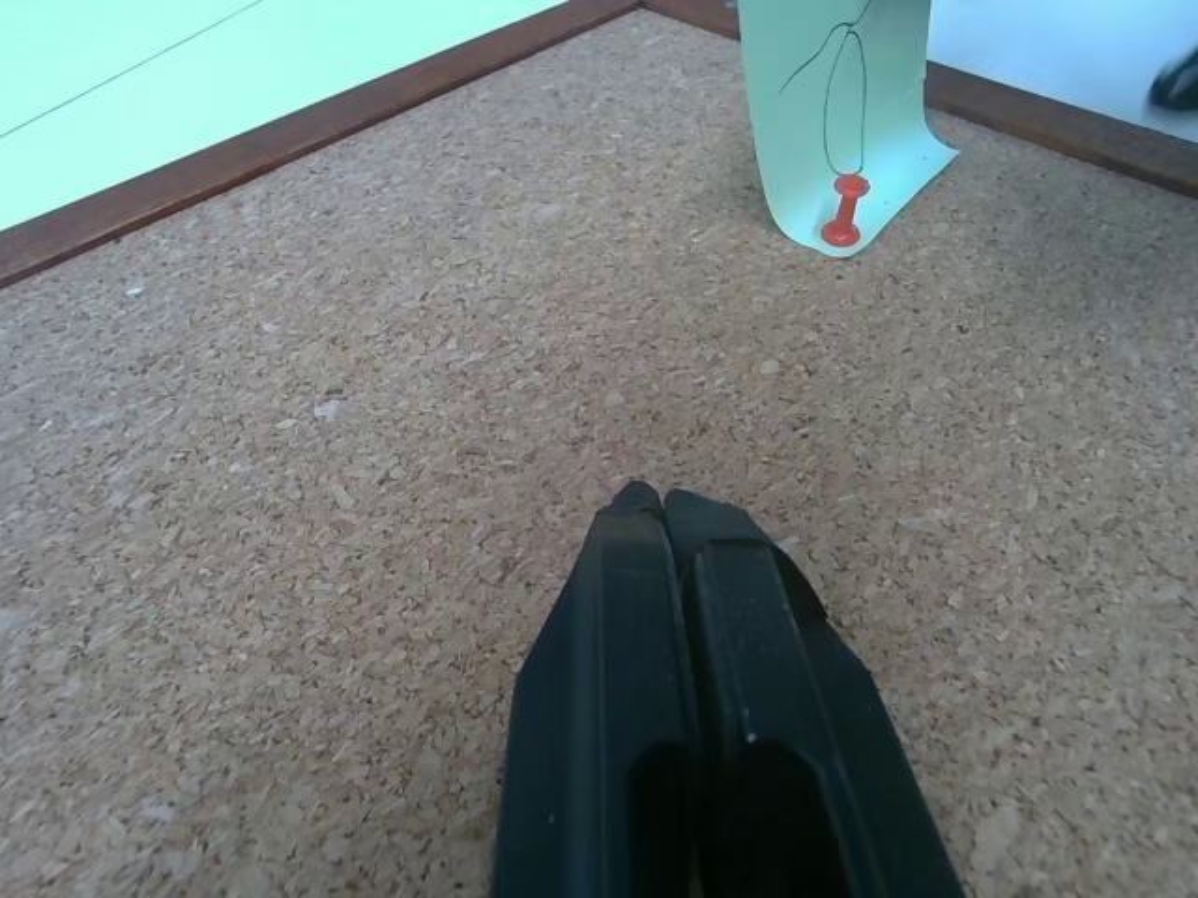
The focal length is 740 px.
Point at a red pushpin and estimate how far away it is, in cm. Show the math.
Pixel: (837, 232)
Edge pixels: (838, 246), (852, 175)
Size in pixels = √((852 − 838)² + (246 − 175)²) = 72 px
Physical size ≈ 1.4 cm
Depth = focal length × physical size ÷ size in pixels = 740 × 1.4 ÷ 72 = 14.4 cm
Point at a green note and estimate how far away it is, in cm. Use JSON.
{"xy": [833, 66], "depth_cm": 14.1}
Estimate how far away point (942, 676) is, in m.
0.091
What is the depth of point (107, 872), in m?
0.080
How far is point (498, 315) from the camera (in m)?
0.137
